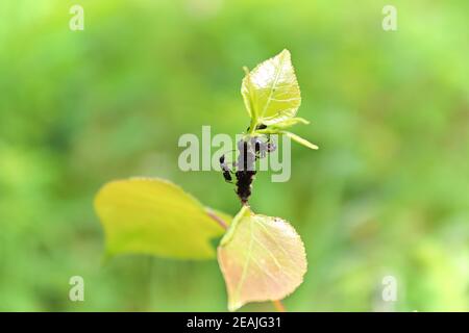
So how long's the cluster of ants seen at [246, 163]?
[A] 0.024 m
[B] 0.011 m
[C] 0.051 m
[B]
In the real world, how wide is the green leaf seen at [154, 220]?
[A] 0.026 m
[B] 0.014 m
[B]
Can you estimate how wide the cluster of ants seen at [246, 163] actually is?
0.005 m
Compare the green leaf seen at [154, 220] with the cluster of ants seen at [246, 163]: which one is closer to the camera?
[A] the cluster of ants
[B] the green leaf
[A]
